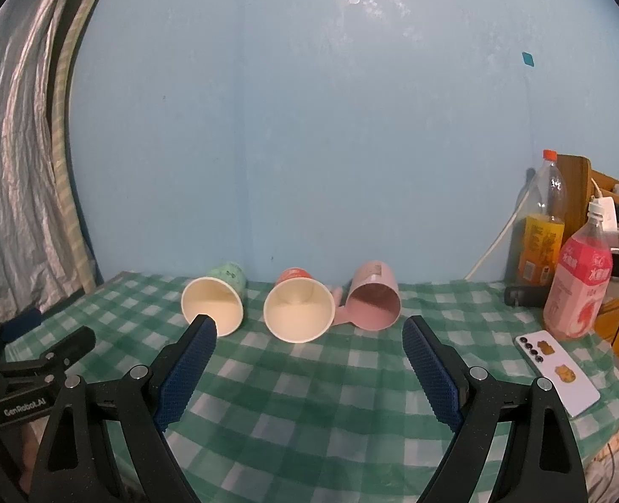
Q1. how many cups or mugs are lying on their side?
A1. There are three.

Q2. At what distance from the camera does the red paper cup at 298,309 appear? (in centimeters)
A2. 34.5 centimetres

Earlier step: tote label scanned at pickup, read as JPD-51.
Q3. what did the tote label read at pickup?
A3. The tote label read JPD-51.

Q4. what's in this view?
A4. A gripper faces a table with a green checked cloth, with cups and a mug lying on their sides, bottles and a phone at the right, and a light blue wall behind.

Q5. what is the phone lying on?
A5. The phone is lying on the green and white checked cloth.

